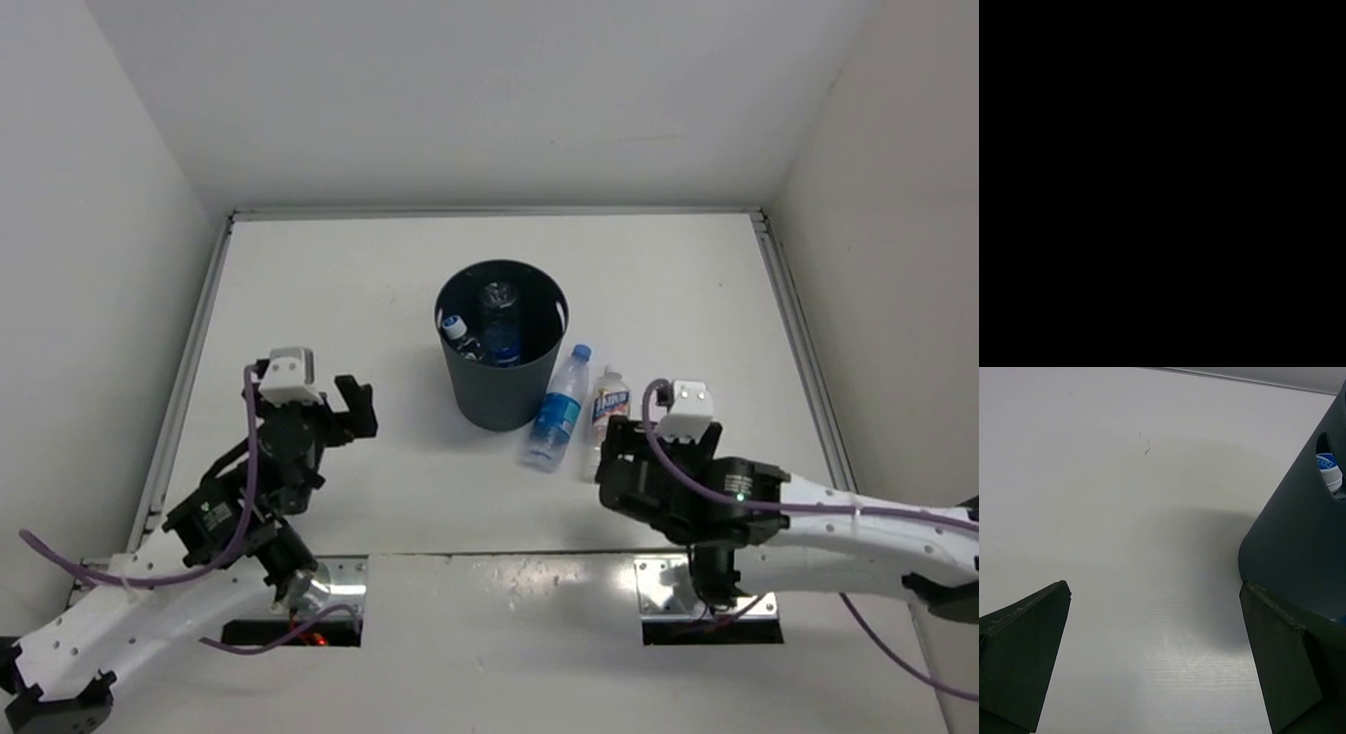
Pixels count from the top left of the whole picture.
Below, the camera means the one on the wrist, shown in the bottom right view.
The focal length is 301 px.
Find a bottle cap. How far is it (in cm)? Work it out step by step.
Position in the image: (1329, 474)
Endpoints: (1322, 453), (1338, 489)
Size in pixels = sqrt((1338 - 1322)**2 + (489 - 453)**2) = 39 px
Actual size ~ 3.2 cm
Depth = focal length * actual size / size in pixels = 301 * 3.2 / 39 = 24.7 cm
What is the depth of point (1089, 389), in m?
0.522
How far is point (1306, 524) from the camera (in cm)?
25.6
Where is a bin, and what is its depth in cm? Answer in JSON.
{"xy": [1333, 528], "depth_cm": 22.9}
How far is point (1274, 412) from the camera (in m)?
0.573
